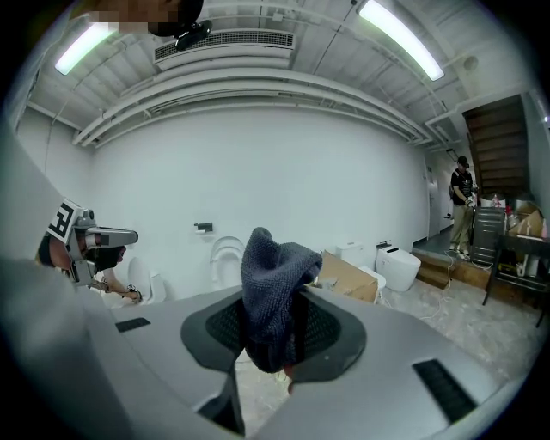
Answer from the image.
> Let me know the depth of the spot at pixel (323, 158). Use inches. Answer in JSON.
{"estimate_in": 55.9}
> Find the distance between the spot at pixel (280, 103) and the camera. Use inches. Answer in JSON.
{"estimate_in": 47.0}
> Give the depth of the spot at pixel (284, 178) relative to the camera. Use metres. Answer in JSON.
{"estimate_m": 1.362}
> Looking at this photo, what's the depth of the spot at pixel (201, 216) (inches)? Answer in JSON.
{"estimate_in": 49.5}
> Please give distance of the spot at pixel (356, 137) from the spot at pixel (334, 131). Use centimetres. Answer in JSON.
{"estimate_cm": 36.9}
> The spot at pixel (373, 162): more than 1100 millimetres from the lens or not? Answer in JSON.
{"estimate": true}
